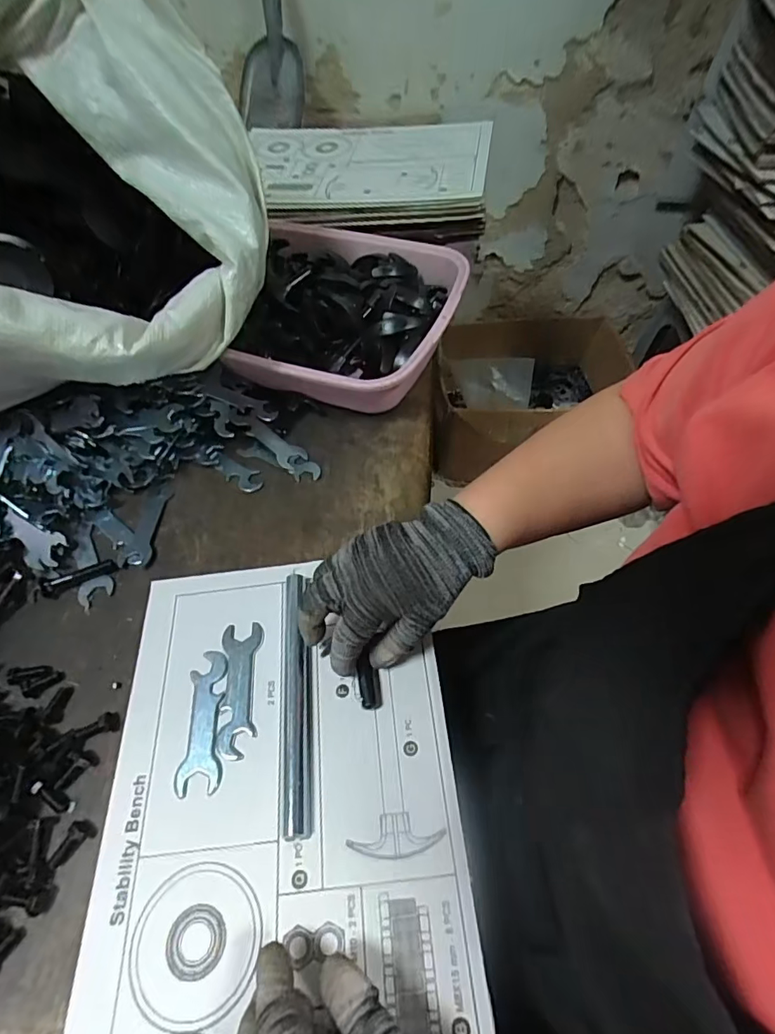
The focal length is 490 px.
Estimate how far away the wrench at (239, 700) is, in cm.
35.5
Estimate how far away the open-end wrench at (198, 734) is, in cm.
34.5
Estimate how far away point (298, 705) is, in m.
0.34
